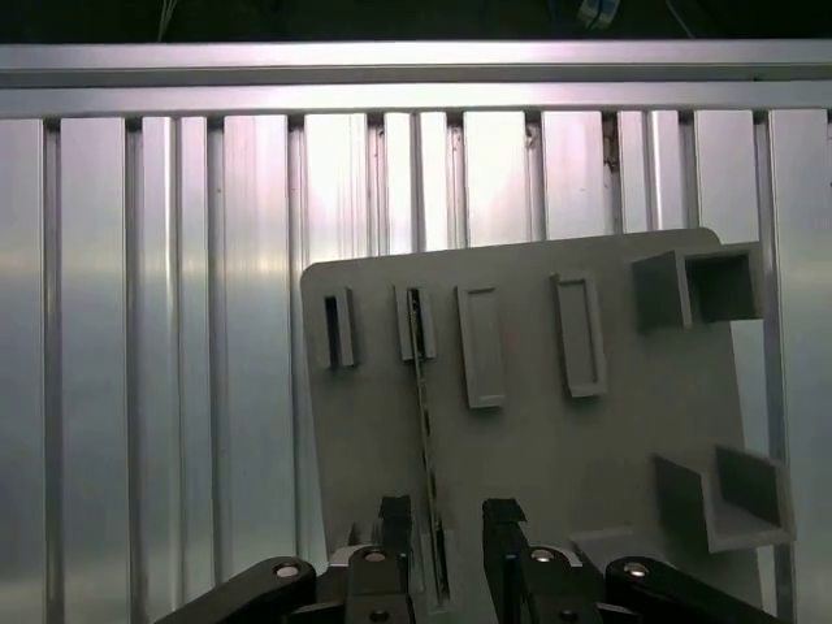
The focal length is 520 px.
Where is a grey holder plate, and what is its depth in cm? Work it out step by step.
Pixel: (562, 384)
Edge pixels: (318, 445), (739, 414)
Size in the image = sqrt((739 - 318)^2 + (445 - 414)^2) = 422 px
Physical size ≈ 20.4 cm
Distance = focal length * physical size / size in the image = 520 * 20.4 / 422 = 25.1 cm
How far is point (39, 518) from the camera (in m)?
0.24
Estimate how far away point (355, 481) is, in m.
0.24
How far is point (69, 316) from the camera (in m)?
0.25
